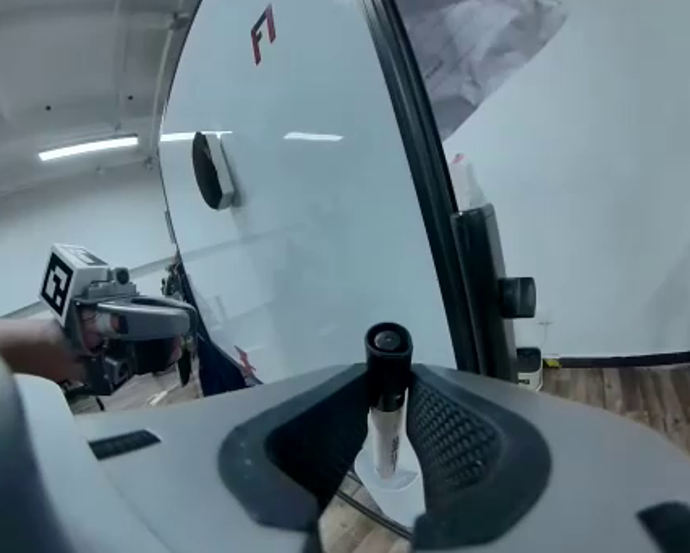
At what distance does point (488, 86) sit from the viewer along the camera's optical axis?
0.114 m

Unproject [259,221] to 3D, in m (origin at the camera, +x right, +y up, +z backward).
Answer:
(-0.114, 0.071, -0.315)

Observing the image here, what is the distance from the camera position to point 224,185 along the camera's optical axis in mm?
326

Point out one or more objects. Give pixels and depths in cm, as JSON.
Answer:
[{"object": "marker", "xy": [384, 409], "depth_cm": 10.9}]

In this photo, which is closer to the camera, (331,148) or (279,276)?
(331,148)

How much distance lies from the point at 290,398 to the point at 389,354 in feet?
0.136

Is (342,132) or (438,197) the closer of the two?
(438,197)

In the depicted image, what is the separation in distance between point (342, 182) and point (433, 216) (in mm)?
85

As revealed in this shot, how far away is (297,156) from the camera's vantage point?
0.716 ft

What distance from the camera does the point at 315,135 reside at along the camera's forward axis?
19.2 cm

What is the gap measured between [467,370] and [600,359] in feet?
5.315

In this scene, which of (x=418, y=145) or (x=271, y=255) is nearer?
(x=418, y=145)

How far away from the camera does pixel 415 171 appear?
0.137 metres

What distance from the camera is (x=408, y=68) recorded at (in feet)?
0.373

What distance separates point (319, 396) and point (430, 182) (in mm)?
125

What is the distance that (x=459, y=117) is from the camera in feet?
0.441

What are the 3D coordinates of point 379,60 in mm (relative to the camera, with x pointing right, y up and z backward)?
(18, 141, -124)

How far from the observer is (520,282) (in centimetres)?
11.7
